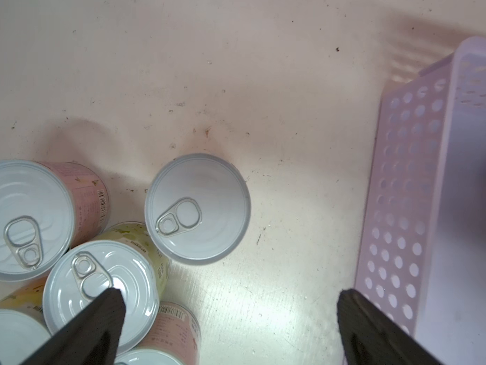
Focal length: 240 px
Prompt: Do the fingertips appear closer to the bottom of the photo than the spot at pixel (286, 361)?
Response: No.

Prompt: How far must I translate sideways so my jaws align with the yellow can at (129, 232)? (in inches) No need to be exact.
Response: Left by 3 inches.

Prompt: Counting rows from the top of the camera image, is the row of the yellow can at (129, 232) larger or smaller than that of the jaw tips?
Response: Smaller.

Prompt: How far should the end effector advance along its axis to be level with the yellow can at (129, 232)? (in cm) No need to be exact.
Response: About 8 centimeters.

